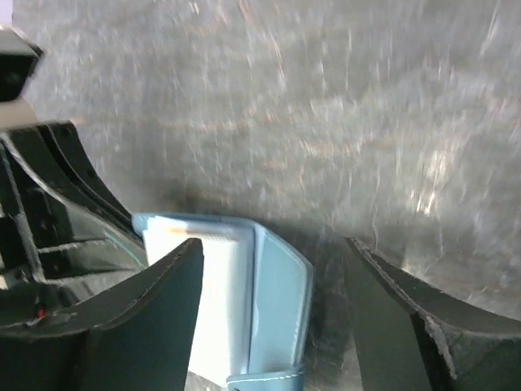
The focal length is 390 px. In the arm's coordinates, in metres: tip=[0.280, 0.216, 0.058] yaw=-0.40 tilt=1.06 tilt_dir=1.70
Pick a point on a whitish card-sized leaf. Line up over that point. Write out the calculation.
Whitish card-sized leaf: at (216, 281)
Spot straight below the gripper: (351, 232)
Offset right in the picture ≈ -0.066 m
Offset up in the picture ≈ -0.029 m
Picture right, in the arm's axes = (cos(yaw), sin(yaw)) = (cos(-0.40), sin(-0.40)) = (0.921, -0.389)
Picture up, in the arm's axes = (-sin(yaw), cos(yaw)) = (0.389, 0.921)
Move = offset right * picture right + offset up * picture up = -0.066 * (0.921, -0.389) + (-0.029) * (0.389, 0.921) = (-0.072, -0.001) m
Goal = tip + move = (0.280, 0.216) + (-0.072, -0.001) = (0.208, 0.215) m
Length of the move = sqrt((-0.072)^2 + (-0.001)^2) = 0.072 m
Already lined up (within 0.02 m)? 0.072 >= 0.02, so no
